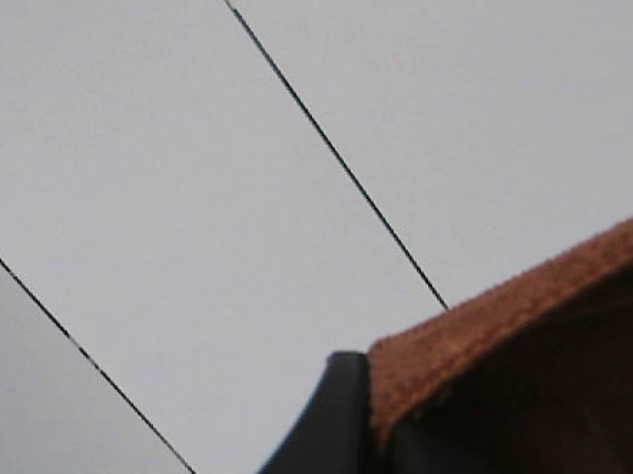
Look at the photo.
what depth is pixel x=241, y=178 at
A: 0.770 m
B: 1.497 m
C: 0.396 m
A
Does the camera see pixel x=153, y=10 from a shorter distance than pixel x=80, y=453?
A: No
B: Yes
B
Please report the distance between the lens and pixel x=103, y=224.
A: 1.519 m
B: 0.771 m
B
Could you check if pixel x=563, y=184 is closer to the camera than 0.4 m?
A: No
B: Yes
A
What is the depth value of pixel x=314, y=62?
A: 2.678 m
B: 5.099 m
C: 0.739 m
D: 1.406 m
C
